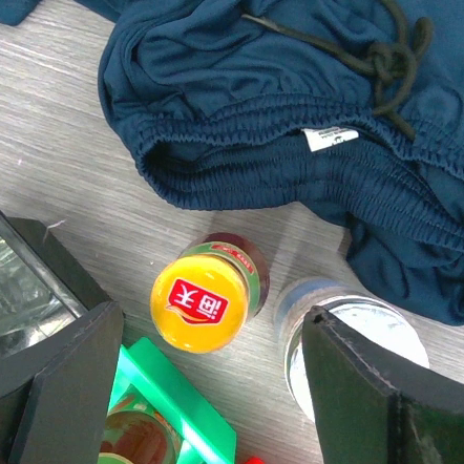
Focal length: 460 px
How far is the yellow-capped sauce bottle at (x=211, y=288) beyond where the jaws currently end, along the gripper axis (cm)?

0.6 cm

